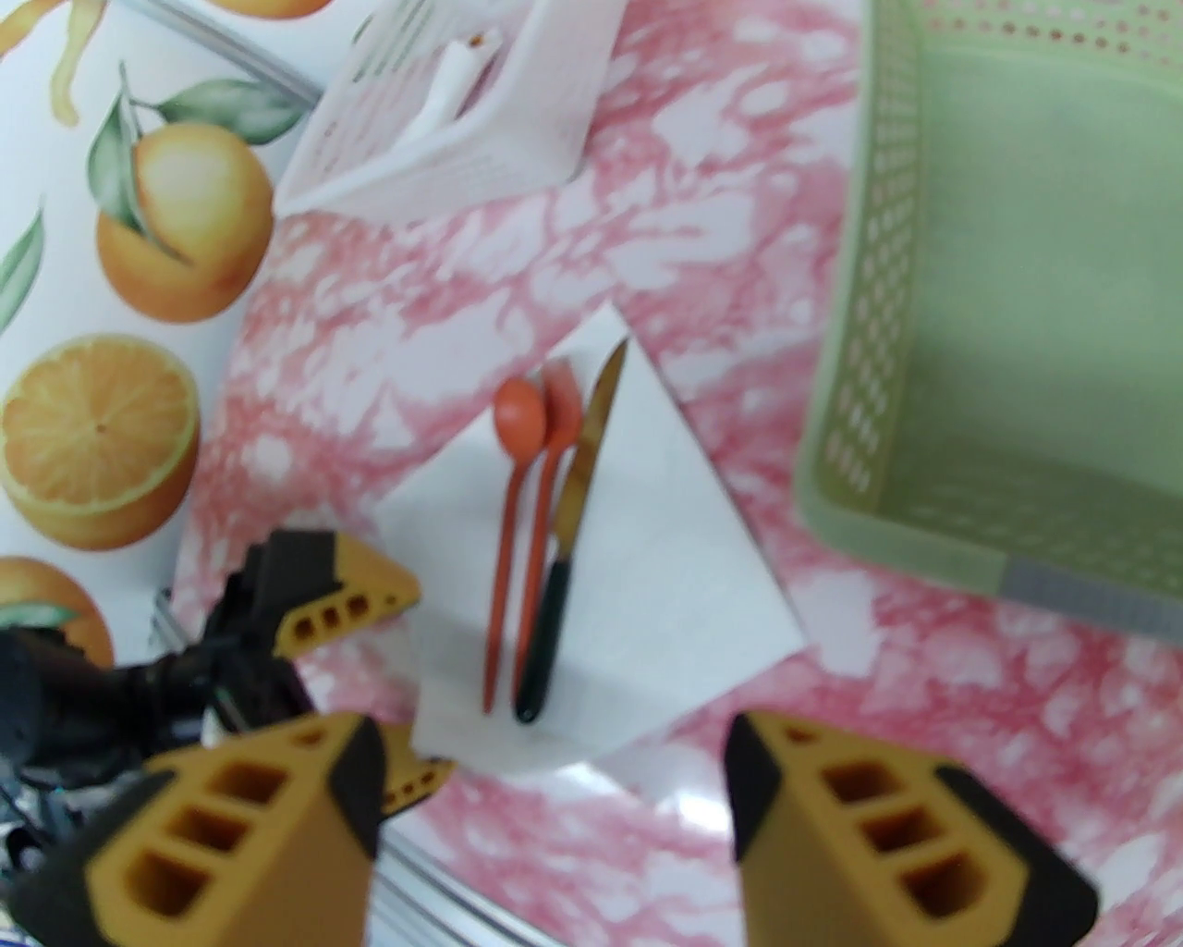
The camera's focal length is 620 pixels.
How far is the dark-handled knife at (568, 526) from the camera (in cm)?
30.7
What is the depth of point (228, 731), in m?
0.208
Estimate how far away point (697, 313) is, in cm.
28.9
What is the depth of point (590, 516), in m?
0.294
